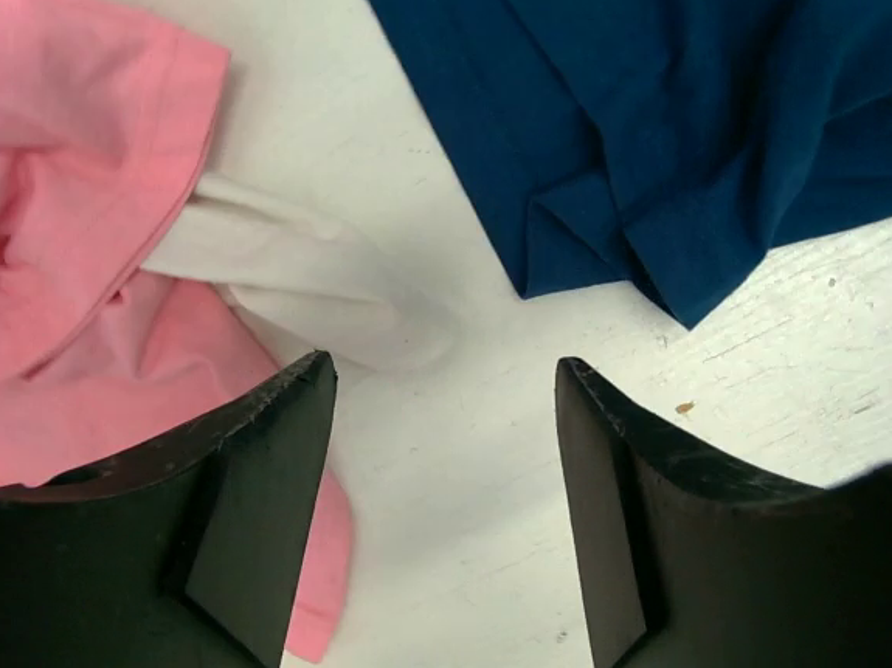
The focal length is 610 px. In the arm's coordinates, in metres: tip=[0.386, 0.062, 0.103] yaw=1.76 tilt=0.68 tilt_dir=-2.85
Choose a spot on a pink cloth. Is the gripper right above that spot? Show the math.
Pink cloth: at (101, 354)
Where the gripper would land: (473, 297)
Error right in the image ≈ -0.129 m
Error up in the image ≈ -0.015 m
Image right, in the arm's axes = (cos(yaw), sin(yaw)) = (cos(1.76), sin(1.76)) = (-0.188, 0.982)
Image up, in the arm's axes = (-sin(yaw), cos(yaw)) = (-0.982, -0.188)
Move = error right * image right + error up * image up = -0.129 * (-0.188, 0.982) + (-0.015) * (-0.982, -0.188) = (0.039, -0.124) m
Target = tip + move = (0.386, 0.062) + (0.039, -0.124) = (0.425, -0.062) m
Length of the move = sqrt(0.039^2 + (-0.124)^2) = 0.130 m
Lined up (within 0.02 m)? 0.130 >= 0.02, so no
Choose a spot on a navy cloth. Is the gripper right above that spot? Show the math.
Navy cloth: at (660, 103)
Where the gripper would land: (473, 297)
Error right in the image ≈ 0.066 m
Error up in the image ≈ 0.071 m
Image right, in the arm's axes = (cos(yaw), sin(yaw)) = (cos(1.76), sin(1.76)) = (-0.188, 0.982)
Image up, in the arm's axes = (-sin(yaw), cos(yaw)) = (-0.982, -0.188)
Move = error right * image right + error up * image up = 0.066 * (-0.188, 0.982) + 0.071 * (-0.982, -0.188) = (-0.082, 0.051) m
Target = tip + move = (0.386, 0.062) + (-0.082, 0.051) = (0.304, 0.113) m
Length of the move = sqrt((-0.082)^2 + 0.051^2) = 0.097 m
Lined up (within 0.02 m)? 0.097 >= 0.02, so no
